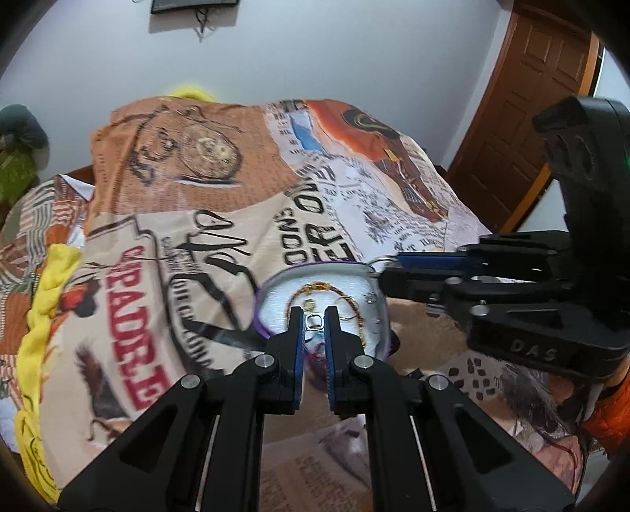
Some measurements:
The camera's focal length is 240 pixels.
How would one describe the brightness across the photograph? The pale wall and the printed fabric are adequately lit, while the black grippers appear very dark.
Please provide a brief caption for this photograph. Robotic grippers near a jewellery container
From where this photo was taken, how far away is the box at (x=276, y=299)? 0.170 m
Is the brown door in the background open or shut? It appears shut
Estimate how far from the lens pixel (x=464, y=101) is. 1.445 m
